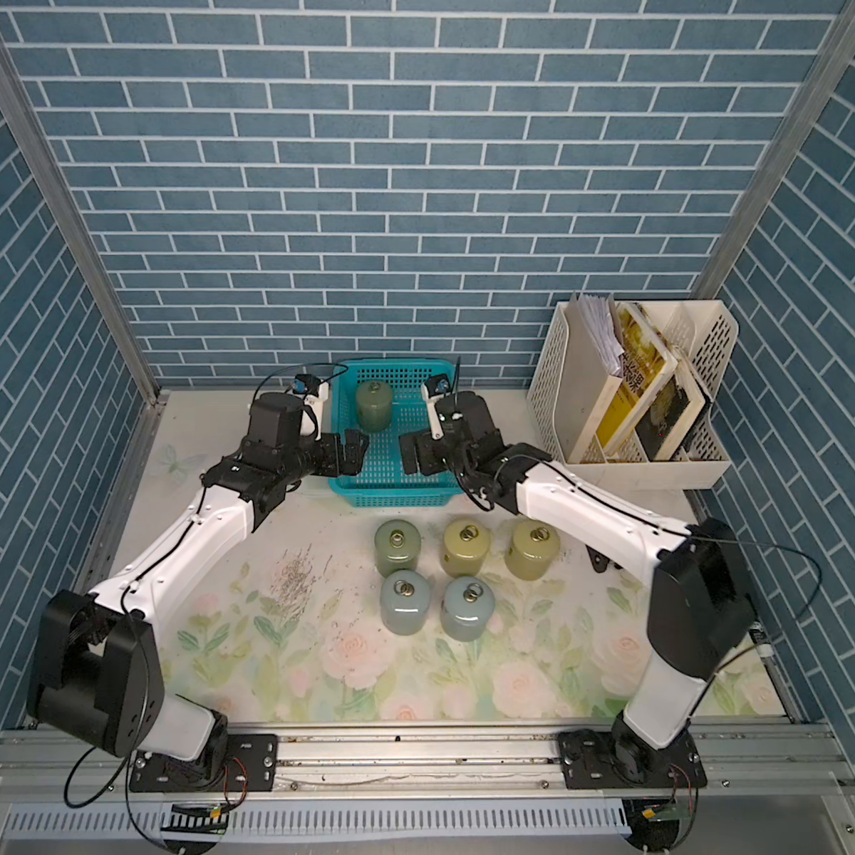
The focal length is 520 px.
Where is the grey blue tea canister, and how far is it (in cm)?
(406, 594), 82.2 cm
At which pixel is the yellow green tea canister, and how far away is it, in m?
(397, 543), 0.879 m
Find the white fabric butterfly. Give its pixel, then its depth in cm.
(167, 454), 112.1 cm
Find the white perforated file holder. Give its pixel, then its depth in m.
(621, 392), 1.018 m
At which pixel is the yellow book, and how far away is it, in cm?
(648, 360), 94.5 cm
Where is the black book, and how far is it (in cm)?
(667, 420), 100.3 cm
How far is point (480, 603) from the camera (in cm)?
82.2
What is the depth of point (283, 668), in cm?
84.1
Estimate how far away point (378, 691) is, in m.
0.820
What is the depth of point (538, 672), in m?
0.843
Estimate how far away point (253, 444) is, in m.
0.647
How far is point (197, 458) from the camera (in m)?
1.107
